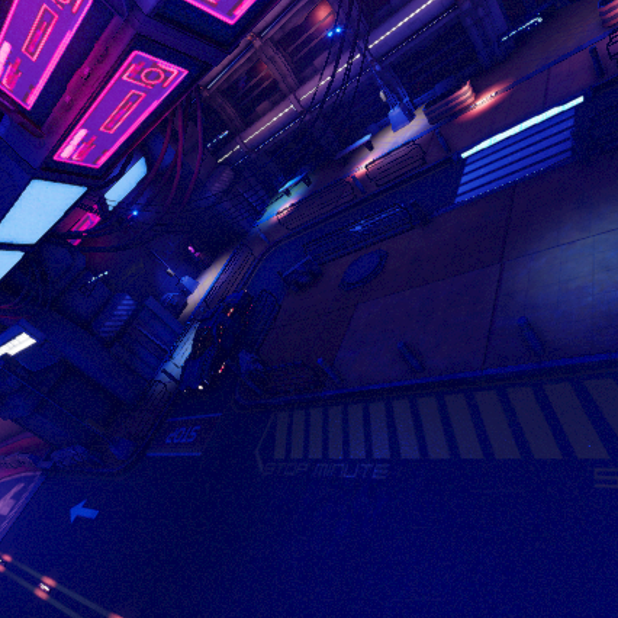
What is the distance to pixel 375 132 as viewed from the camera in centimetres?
2941

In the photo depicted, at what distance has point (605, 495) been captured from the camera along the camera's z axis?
25.5 feet

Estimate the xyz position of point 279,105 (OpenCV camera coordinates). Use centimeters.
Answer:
(-193, -1214, 2945)

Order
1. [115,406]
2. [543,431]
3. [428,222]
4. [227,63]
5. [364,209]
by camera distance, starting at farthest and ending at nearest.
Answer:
[227,63] → [115,406] → [364,209] → [428,222] → [543,431]

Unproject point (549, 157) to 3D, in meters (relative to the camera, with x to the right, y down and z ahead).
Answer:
(7.72, -4.80, 16.20)

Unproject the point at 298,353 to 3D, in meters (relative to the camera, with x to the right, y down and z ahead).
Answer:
(-0.44, 1.69, 16.80)

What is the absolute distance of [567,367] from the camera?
989cm

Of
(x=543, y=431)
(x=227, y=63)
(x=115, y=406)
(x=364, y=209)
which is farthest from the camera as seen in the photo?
(x=227, y=63)

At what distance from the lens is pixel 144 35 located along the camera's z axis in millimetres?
7295

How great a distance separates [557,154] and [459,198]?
10.7 feet

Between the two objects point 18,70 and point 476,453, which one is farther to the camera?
point 476,453

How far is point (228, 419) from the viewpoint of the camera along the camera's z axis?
55.4ft

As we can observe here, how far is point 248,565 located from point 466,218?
12.7 m

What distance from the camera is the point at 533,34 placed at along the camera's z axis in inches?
961

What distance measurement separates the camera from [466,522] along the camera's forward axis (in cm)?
878

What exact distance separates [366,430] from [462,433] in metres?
2.68

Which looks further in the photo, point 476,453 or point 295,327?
point 295,327

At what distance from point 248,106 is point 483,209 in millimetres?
20626

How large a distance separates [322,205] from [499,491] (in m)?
20.1

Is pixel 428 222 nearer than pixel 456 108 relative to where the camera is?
Yes

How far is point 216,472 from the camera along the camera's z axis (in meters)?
14.9

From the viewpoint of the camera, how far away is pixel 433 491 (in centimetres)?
970

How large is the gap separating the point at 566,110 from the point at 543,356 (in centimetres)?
1140
